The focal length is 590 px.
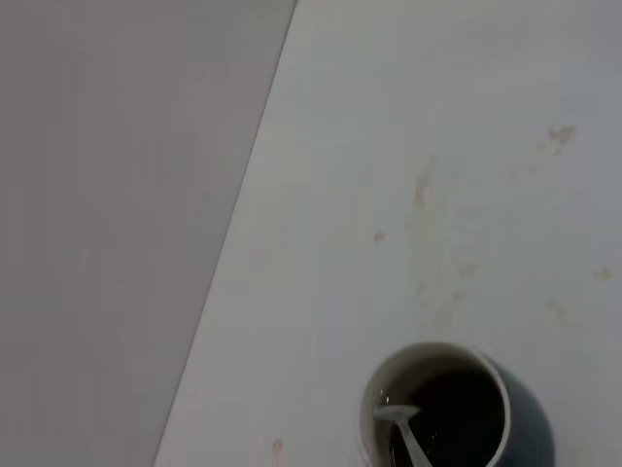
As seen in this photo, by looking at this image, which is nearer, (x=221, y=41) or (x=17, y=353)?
(x=17, y=353)

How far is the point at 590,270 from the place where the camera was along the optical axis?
0.381 metres

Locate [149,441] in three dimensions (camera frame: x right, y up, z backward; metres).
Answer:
(-0.124, -0.164, -0.478)

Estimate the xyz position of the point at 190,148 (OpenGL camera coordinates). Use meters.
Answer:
(-0.105, 0.081, -0.550)

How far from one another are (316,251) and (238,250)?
8.9 centimetres

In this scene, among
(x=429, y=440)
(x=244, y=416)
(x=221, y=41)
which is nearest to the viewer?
(x=429, y=440)

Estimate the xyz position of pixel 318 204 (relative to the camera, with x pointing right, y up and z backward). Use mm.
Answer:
(13, 29, -538)

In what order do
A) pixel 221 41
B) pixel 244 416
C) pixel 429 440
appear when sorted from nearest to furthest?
pixel 429 440
pixel 244 416
pixel 221 41

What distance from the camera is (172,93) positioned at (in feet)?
1.756

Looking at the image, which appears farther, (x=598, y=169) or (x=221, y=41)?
(x=221, y=41)

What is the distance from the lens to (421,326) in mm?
420

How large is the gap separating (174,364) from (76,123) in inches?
8.37

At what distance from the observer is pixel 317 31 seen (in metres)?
0.688

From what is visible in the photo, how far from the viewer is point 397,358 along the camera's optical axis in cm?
33.0

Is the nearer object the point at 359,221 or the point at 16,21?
the point at 16,21

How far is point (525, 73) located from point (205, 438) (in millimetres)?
393

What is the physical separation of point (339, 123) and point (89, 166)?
0.805 ft

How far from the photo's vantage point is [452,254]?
0.438 m

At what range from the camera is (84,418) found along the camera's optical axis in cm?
42.6

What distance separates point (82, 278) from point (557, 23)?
17.18 inches

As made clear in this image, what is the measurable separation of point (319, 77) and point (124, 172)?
0.845 feet

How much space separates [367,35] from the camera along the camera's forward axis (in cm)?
63.5

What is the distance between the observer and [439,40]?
0.572m
